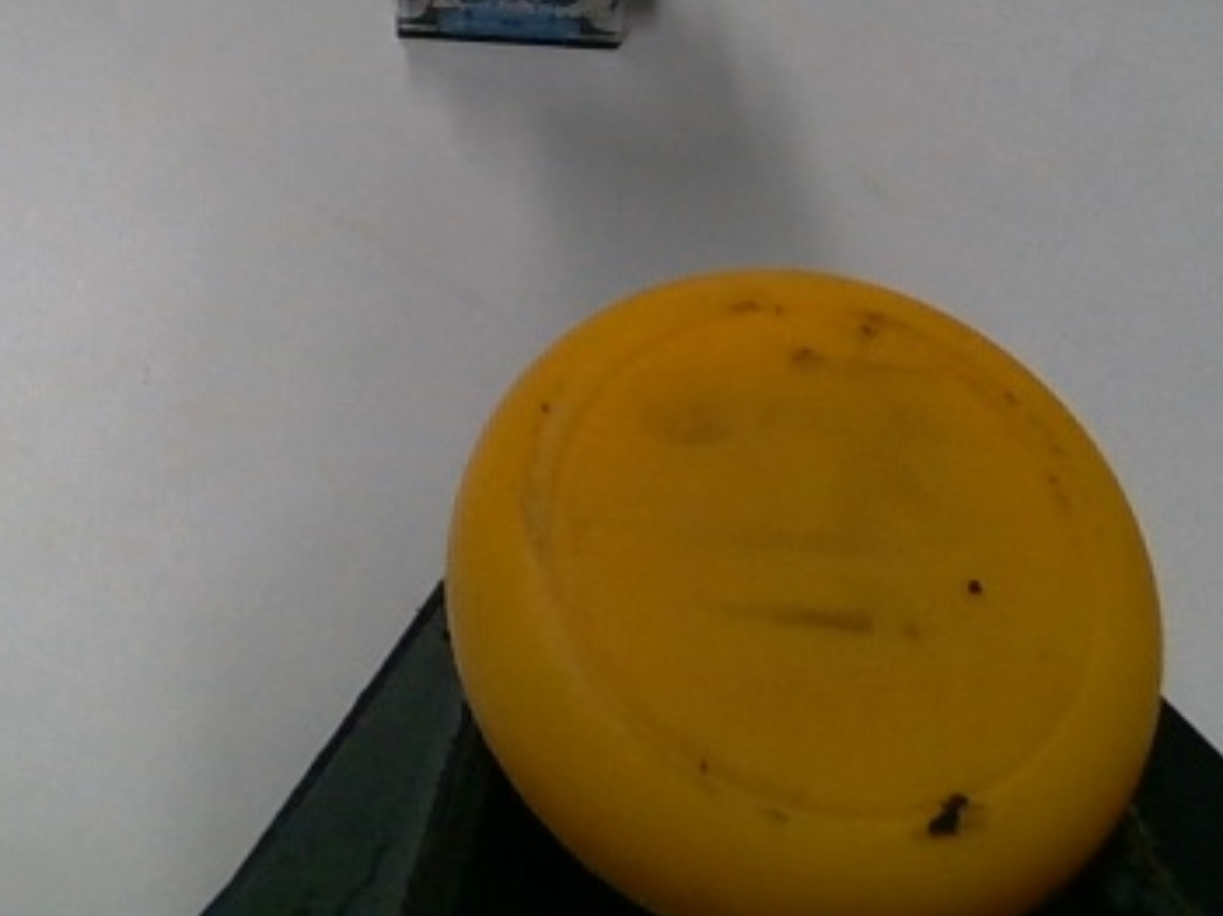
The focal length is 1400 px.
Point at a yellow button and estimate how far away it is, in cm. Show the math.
Pixel: (808, 620)
Edge pixels: (545, 355), (1067, 877)
Size in pixels = √((1067 − 545)² + (877 − 355)²) = 738 px
Actual size ≈ 3.6 cm
Depth = focal length × actual size / size in pixels = 1400 × 3.6 / 738 = 6.8 cm
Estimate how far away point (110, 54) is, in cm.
18.0
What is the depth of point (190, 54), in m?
0.18
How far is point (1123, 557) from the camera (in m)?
0.07
